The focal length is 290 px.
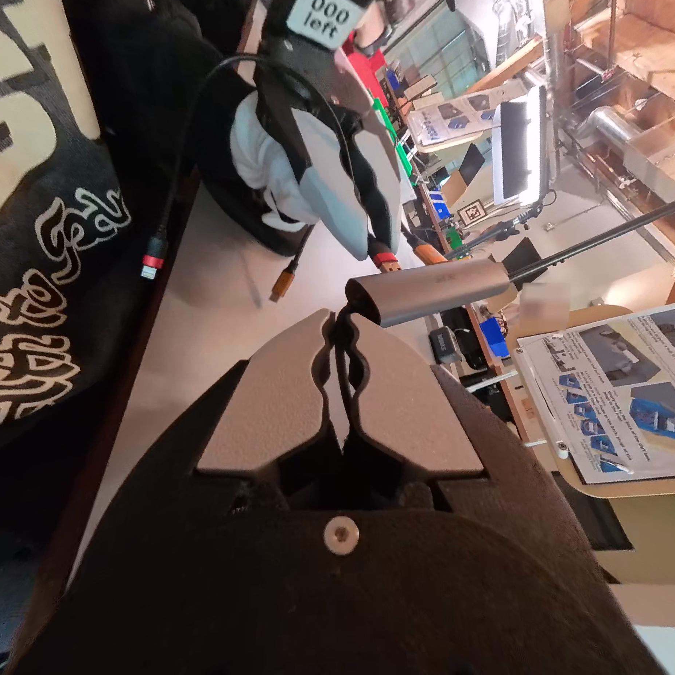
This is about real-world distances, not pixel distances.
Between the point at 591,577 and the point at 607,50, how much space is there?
5792 mm

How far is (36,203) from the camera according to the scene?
0.137 m

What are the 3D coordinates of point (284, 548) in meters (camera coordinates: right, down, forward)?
(-0.009, 0.035, 0.049)

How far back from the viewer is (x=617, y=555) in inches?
166.49

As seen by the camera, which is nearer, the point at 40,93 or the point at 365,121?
the point at 40,93

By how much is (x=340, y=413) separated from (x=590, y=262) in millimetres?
5661

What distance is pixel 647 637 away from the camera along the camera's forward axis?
2842mm

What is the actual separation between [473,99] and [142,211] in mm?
1464

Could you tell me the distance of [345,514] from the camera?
0.176ft

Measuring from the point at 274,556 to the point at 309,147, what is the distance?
0.583 ft

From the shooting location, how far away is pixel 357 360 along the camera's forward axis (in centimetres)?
9.8

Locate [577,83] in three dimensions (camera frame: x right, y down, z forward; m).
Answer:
(3.483, -3.685, 4.168)

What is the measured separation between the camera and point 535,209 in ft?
2.823

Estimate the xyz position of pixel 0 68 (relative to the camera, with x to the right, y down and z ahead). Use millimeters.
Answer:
(-132, -105, 115)

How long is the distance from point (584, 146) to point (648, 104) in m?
0.701

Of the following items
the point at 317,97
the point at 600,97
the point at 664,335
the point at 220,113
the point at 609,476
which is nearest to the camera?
the point at 317,97

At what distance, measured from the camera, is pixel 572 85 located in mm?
4151

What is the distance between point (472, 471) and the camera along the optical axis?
0.064 meters

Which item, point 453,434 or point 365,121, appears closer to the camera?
point 453,434

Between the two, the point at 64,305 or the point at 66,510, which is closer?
the point at 66,510

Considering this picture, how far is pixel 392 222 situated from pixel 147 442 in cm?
17.4

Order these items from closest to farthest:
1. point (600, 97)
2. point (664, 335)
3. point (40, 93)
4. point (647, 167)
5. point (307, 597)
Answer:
point (307, 597) < point (40, 93) < point (664, 335) < point (647, 167) < point (600, 97)

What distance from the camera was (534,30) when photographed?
12.643ft
